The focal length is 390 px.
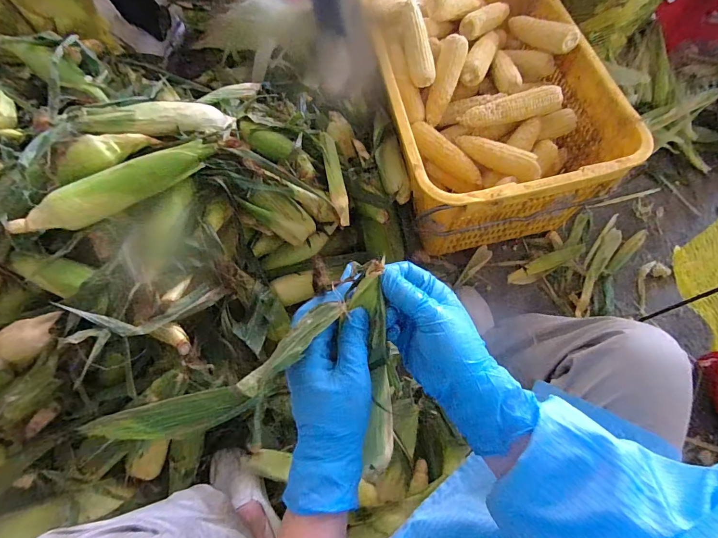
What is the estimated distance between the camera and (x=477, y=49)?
2.590 feet

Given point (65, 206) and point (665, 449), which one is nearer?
point (665, 449)

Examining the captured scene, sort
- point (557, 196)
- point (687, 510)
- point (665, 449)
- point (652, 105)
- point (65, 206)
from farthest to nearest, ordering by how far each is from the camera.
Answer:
point (652, 105), point (557, 196), point (65, 206), point (665, 449), point (687, 510)

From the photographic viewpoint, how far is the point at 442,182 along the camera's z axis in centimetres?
79.6

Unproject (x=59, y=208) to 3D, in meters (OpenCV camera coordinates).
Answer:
(-0.397, -0.081, 0.541)

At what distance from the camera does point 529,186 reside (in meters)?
0.618

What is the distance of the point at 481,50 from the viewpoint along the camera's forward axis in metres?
0.790

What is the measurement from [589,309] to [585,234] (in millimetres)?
192

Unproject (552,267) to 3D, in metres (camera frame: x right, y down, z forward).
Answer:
(0.461, -0.004, 0.886)

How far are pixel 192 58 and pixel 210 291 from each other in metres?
0.901

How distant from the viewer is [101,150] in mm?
597

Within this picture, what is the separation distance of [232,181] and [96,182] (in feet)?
0.584

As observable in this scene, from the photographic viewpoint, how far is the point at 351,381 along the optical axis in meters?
0.294

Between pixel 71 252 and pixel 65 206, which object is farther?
pixel 71 252

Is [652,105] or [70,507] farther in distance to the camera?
[652,105]

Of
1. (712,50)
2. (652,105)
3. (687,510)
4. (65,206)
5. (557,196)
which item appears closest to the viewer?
(687,510)

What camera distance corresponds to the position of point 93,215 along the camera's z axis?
568 mm

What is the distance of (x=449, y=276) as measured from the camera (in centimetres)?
86.5

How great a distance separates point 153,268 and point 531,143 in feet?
2.297

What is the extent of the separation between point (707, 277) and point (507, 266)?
371mm

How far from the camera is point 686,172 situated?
1.013 m

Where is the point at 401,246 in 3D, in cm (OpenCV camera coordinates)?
(9.7, -5.0, 85.8)

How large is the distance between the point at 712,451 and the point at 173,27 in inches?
67.83
